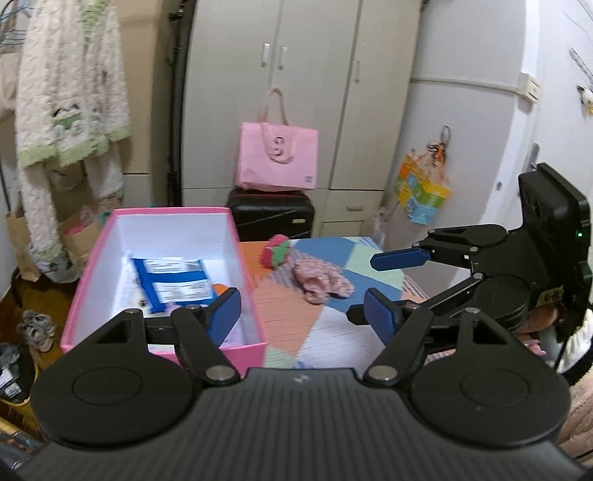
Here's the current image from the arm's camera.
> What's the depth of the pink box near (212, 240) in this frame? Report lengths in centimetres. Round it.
Estimated at 47cm.
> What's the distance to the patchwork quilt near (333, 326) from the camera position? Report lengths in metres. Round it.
Around 0.41m.
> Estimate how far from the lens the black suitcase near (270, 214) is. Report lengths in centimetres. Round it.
Roughly 106cm from the viewpoint.
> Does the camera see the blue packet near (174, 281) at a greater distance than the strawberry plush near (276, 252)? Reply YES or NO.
NO
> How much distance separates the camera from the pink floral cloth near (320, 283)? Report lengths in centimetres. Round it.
The depth is 44cm.
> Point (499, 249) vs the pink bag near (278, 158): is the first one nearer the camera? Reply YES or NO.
YES
